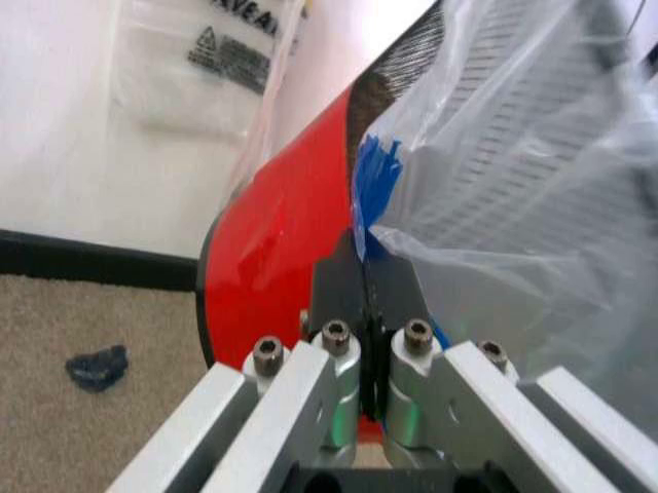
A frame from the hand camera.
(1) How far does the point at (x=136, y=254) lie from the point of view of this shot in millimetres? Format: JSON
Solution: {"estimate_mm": 465}
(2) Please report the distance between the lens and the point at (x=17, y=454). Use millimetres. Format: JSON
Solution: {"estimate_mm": 321}
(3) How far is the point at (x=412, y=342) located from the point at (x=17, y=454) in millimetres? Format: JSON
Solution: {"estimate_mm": 411}
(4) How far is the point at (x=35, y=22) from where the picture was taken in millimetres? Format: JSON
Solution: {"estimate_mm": 295}
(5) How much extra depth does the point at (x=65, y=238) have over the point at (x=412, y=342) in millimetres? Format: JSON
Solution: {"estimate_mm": 326}
